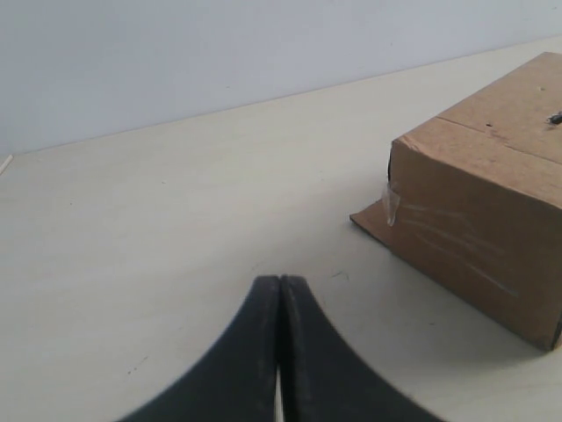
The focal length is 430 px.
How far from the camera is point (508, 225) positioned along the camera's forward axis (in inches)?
9.86

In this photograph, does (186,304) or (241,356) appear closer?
(241,356)

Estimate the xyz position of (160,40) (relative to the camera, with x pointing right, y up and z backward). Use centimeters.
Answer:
(-16.4, 20.7, -59.9)

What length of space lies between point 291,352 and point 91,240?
16.74 inches

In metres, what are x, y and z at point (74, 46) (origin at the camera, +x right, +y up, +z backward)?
(-0.277, 0.196, -0.589)

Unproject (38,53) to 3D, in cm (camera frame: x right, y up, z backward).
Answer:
(-32.5, 18.6, -58.9)

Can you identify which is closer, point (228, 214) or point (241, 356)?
point (241, 356)

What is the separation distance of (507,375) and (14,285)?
0.426 metres

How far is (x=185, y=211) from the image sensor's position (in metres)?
0.470

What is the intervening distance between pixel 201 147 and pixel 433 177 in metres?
0.368

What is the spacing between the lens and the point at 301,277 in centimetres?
36.0

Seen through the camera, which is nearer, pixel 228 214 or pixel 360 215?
pixel 360 215

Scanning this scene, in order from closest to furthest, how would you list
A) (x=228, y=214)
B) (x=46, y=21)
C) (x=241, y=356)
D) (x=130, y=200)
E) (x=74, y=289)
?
(x=241, y=356)
(x=74, y=289)
(x=228, y=214)
(x=130, y=200)
(x=46, y=21)

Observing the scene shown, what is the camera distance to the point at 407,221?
324 millimetres

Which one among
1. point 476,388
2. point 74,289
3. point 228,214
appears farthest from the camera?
point 228,214

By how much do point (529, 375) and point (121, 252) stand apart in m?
0.354

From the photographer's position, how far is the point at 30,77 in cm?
60.8

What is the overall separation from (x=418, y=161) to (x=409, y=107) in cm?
29.9

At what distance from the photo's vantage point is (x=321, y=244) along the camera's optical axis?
15.25 inches

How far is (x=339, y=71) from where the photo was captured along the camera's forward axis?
663 millimetres

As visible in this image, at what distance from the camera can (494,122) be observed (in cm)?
30.3

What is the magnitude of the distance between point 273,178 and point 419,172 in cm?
21.9

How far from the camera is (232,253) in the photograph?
1.313 feet
